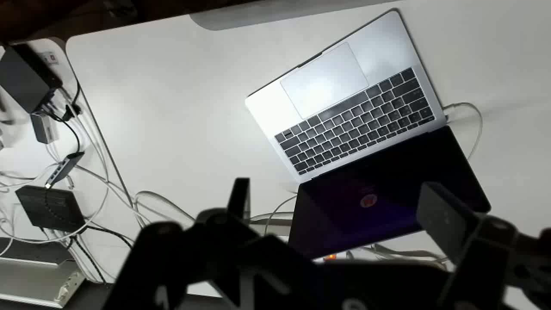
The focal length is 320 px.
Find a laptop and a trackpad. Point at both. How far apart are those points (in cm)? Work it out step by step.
Laptop: pixel (351, 103), depth ≈ 56.8 cm
Trackpad: pixel (329, 79), depth ≈ 55.6 cm
Gap in the image plane ≈ 5.8 cm
Depth gap = 56.8 - 55.6 = 1.2 cm
Distance = √(gap in the image plane² + depth gap²) = √(5.8² + 1.2²) = 5.9 cm
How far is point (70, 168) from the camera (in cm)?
80.4
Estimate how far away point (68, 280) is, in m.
1.073
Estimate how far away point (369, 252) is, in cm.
72.4
